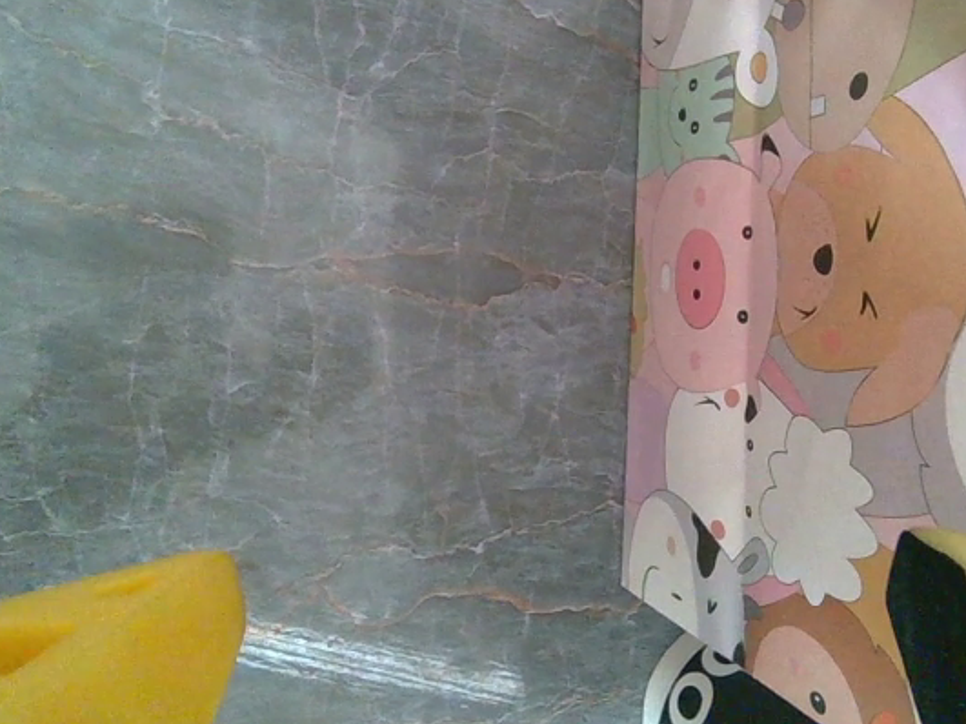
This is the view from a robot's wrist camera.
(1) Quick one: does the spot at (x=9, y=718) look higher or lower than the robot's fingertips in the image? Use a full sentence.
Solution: The spot at (x=9, y=718) is lower in the image.
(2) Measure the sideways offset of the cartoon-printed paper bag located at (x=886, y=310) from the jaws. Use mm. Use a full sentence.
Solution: In the left-right direction, the cartoon-printed paper bag located at (x=886, y=310) is displaced from the claw by 69mm right.
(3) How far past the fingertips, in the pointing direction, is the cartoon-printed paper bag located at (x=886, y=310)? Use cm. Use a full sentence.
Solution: The remaining forward travel before the fingers are even with the cartoon-printed paper bag located at (x=886, y=310) is 6.8cm.
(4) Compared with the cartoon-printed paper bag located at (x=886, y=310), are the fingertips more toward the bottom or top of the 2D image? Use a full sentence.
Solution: The fingertips are closer to the bottom edge than the cartoon-printed paper bag located at (x=886, y=310).
